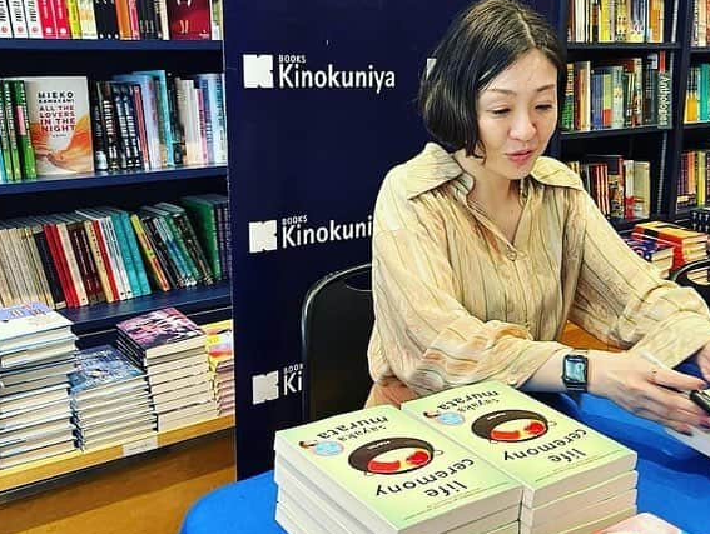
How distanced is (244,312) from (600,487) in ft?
4.28

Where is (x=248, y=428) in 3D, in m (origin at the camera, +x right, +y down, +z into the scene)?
(-0.27, 0.41, 2.14)

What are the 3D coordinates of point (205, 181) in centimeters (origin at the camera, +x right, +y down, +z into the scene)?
(-48, -28, 274)

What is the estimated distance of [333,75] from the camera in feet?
6.83

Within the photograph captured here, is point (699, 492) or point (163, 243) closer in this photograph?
point (699, 492)

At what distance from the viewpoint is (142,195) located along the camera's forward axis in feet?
8.67

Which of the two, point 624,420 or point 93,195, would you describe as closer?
point 624,420

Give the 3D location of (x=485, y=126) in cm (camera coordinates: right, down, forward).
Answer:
(22, -24, 140)

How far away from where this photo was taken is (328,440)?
3.13 feet

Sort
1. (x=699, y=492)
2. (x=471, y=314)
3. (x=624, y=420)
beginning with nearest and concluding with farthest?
(x=699, y=492) < (x=624, y=420) < (x=471, y=314)

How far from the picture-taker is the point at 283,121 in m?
2.02

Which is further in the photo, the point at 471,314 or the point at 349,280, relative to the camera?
the point at 349,280

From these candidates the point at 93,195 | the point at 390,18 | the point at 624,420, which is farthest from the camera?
the point at 93,195

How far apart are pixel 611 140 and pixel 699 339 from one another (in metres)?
2.44

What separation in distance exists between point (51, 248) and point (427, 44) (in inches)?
45.4

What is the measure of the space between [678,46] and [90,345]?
2528 millimetres

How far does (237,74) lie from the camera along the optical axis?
193 cm

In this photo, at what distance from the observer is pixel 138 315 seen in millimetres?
2350

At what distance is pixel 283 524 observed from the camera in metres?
0.97

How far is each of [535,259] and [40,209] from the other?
1.59 m

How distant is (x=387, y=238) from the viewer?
1.41 metres

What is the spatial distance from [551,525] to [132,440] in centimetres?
145

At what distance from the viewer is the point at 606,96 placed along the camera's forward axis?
3220 millimetres
